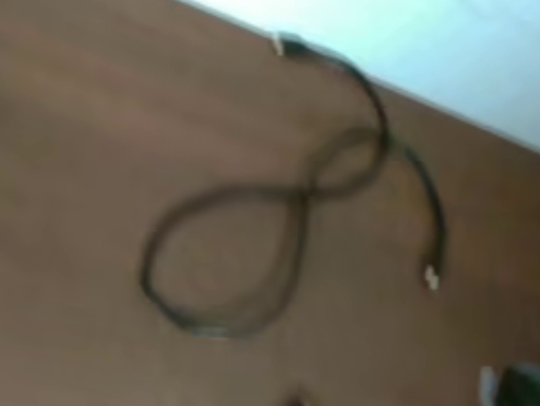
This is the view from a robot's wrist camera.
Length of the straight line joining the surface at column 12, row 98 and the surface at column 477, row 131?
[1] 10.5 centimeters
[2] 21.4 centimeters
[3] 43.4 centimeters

3

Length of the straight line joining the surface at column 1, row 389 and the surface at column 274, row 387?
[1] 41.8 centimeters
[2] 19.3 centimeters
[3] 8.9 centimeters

2

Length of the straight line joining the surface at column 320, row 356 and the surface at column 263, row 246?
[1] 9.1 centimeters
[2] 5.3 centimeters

1

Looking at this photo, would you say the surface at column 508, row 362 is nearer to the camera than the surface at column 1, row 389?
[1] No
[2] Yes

1

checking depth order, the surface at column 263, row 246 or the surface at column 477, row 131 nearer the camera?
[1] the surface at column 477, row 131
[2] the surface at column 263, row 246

2

